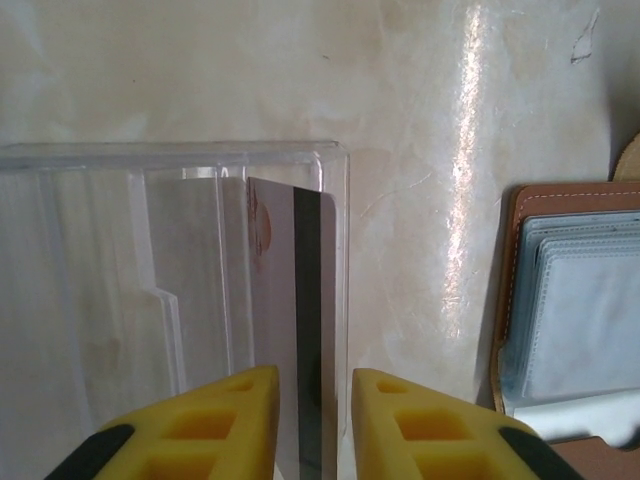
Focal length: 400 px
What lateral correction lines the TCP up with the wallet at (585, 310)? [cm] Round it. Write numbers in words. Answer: Nine centimetres right
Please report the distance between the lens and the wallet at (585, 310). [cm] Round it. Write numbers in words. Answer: Fourteen centimetres
